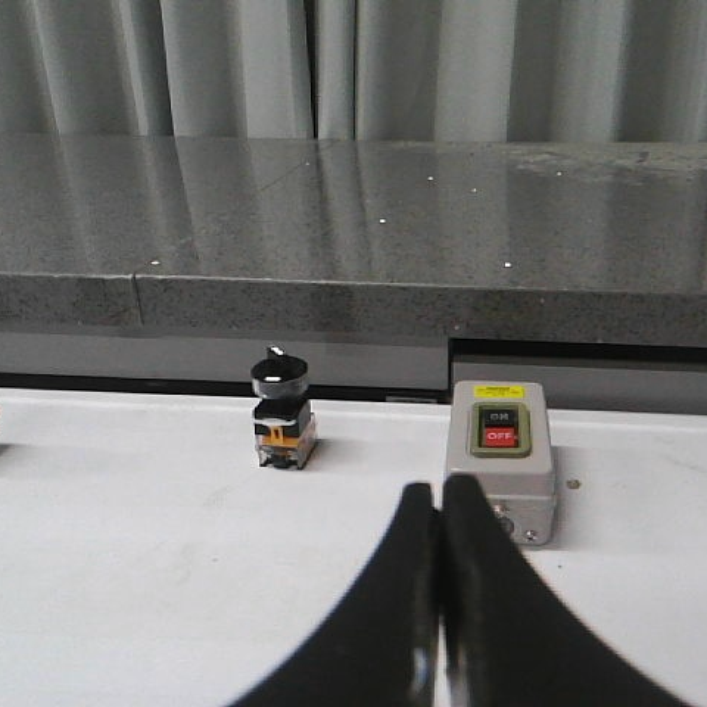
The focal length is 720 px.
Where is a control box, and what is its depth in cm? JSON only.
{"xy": [500, 430], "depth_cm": 40.4}
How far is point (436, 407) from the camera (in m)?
0.53
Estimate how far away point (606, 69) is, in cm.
102.9
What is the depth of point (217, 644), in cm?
33.6
